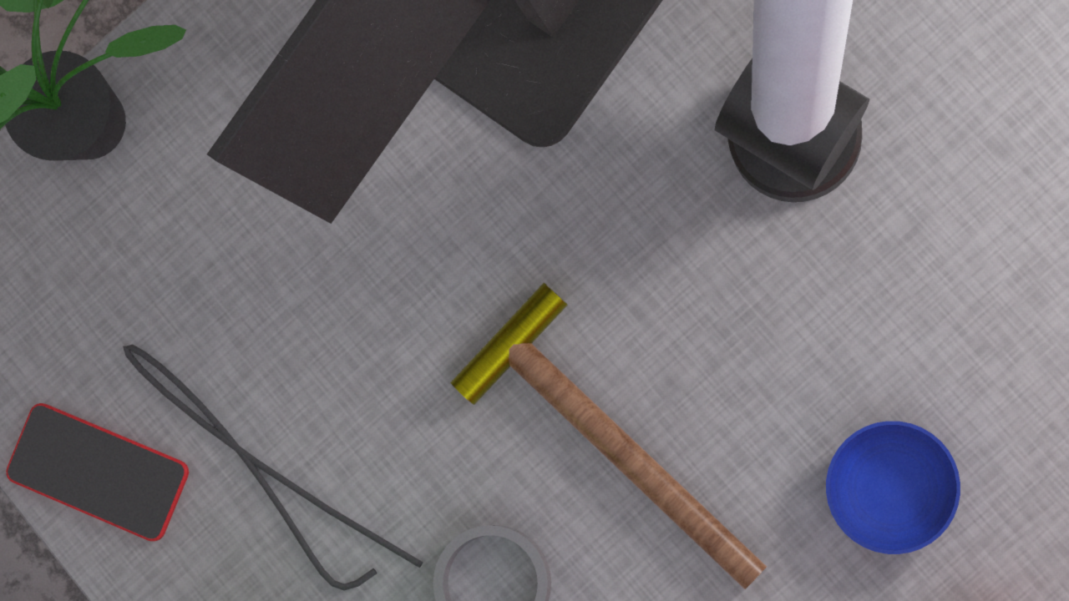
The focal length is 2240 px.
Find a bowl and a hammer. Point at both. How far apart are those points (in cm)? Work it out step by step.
Bowl: pixel (893, 487), depth ≈ 175.2 cm
Hammer: pixel (598, 428), depth ≈ 176.7 cm
Gap across the image ≈ 23.5 cm
Depth gap = 176.7 − 175.2 = 1.5 cm
Distance = √(gap across the image² + depth gap²) = √(23.5² + 1.5²) = 23.5 cm
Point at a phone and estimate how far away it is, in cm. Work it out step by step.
Pixel: (97, 472)
Edge pixels: (19, 439), (176, 505)
Span in the image = √((176 − 19)² + (505 − 439)²) = 170 px
True span ≈ 14.5 cm
Distance = focal length × true span / span in the image = 2240 × 14.5 / 170 = 191.1 cm
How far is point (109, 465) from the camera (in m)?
1.838
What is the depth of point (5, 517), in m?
2.601
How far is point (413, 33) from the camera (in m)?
1.581
